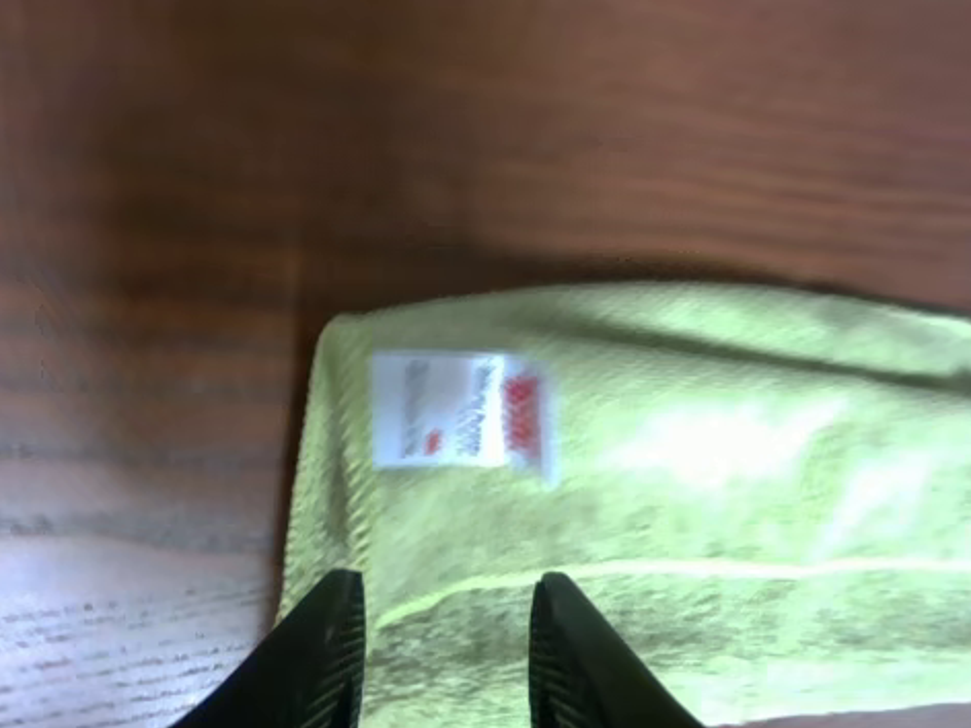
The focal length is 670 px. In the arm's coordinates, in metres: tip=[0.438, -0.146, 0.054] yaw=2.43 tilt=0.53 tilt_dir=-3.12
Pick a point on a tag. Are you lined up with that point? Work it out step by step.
Tag: pixel (463, 416)
Going straight down, the gripper lands at: (340, 500)
Gap right in the image ≈ 0.026 m
Gap up in the image ≈ 0.017 m
Image right, in the arm's axes = (cos(yaw), sin(yaw)) = (cos(2.43), sin(2.43)) = (-0.757, 0.653)
Image up, in the arm's axes = (-sin(yaw), cos(yaw)) = (-0.653, -0.757)
Move = gap right · image right + gap up · image up = 0.026 · (-0.757, 0.653) + 0.017 · (-0.653, -0.757) = (-0.031, 0.004) m
New position = tip + move = (0.438, -0.146) + (-0.031, 0.004) = (0.407, -0.142) m
Distance to move = √((-0.031)² + 0.004²) = 0.031 m
Lined up (within 0.02 m)? 0.031 ≥ 0.02, so no
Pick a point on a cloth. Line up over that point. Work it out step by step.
Cloth: pixel (815, 519)
Going straight down, the gripper lands at: (340, 500)
Gap right in the image ≈ 0.142 m
Gap up in the image ≈ -0.020 m
Image right, in the arm's axes = (cos(yaw), sin(yaw)) = (cos(2.43), sin(2.43)) = (-0.757, 0.653)
Image up, in the arm's axes = (-sin(yaw), cos(yaw)) = (-0.653, -0.757)
Move = gap right · image right + gap up · image up = 0.142 · (-0.757, 0.653) + (-0.020) · (-0.653, -0.757) = (-0.094, 0.108) m
New position = tip + move = (0.438, -0.146) + (-0.094, 0.108) = (0.344, -0.038) m
Distance to move = √((-0.094)² + 0.108²) = 0.143 m
Lined up to begin with (within 0.02 m)? 0.143 ≥ 0.02, so no
